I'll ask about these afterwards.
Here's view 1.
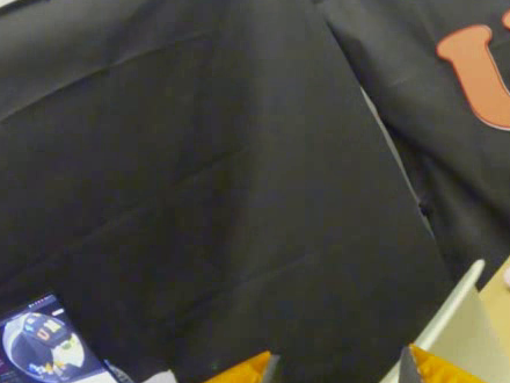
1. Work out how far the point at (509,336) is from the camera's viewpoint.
0.516 meters
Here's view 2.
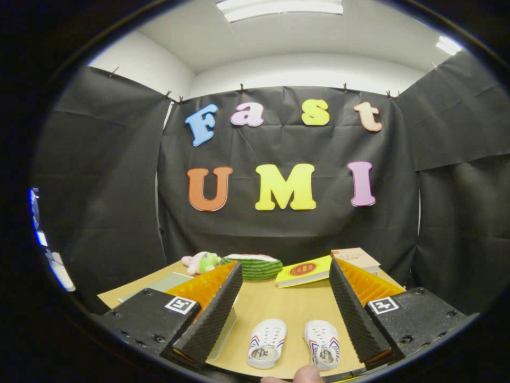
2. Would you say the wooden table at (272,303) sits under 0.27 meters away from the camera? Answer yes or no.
No
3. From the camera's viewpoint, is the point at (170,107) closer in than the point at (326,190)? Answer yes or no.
No
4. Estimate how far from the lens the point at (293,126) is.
0.938 meters
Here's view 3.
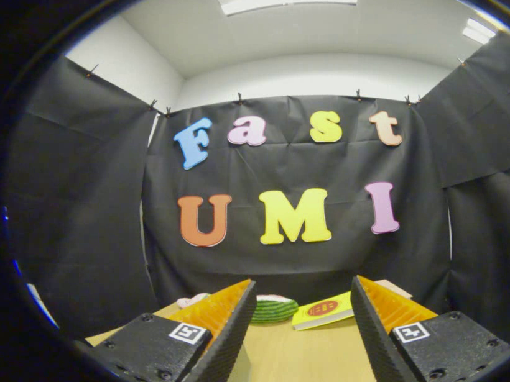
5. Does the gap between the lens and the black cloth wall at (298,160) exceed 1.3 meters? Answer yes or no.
No
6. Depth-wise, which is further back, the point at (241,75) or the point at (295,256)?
The point at (241,75)
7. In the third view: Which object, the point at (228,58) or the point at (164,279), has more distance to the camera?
The point at (228,58)
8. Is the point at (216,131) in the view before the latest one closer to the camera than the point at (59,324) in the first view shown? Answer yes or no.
No
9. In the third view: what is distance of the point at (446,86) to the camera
0.567 meters
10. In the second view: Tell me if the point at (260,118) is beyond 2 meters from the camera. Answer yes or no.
No
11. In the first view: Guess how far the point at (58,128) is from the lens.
0.837 meters
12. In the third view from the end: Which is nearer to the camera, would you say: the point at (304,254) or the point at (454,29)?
The point at (454,29)
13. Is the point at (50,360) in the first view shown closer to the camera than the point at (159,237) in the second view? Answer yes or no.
Yes
